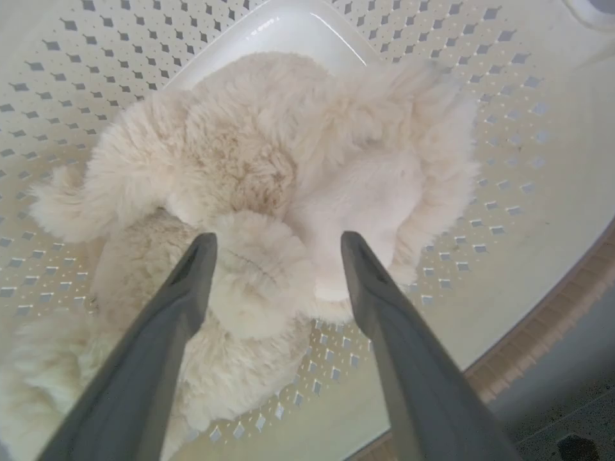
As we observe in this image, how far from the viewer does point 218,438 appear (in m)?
0.165

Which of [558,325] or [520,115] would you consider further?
[520,115]

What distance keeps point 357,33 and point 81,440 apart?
0.882 feet

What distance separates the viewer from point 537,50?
14.8 centimetres

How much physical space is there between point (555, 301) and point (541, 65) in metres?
0.111

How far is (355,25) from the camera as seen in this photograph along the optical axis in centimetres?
22.7

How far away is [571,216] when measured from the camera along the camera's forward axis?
0.457 feet

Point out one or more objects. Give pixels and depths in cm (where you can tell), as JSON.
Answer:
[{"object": "plush toy", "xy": [264, 161]}, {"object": "basket", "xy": [583, 127], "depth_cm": 14.3}]

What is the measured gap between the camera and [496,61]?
0.169 metres

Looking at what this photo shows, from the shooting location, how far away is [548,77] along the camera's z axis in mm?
149

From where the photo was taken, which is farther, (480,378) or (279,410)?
(279,410)

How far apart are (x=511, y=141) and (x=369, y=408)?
16.1 centimetres

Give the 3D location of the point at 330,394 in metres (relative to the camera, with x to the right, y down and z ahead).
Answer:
(0.011, 0.083, 0.160)

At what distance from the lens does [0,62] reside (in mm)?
121

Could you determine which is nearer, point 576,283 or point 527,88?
point 576,283

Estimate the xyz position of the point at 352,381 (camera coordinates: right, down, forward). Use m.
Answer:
(0.021, 0.075, 0.158)

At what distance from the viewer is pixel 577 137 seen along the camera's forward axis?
14.5 cm

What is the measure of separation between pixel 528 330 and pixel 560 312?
0.013m
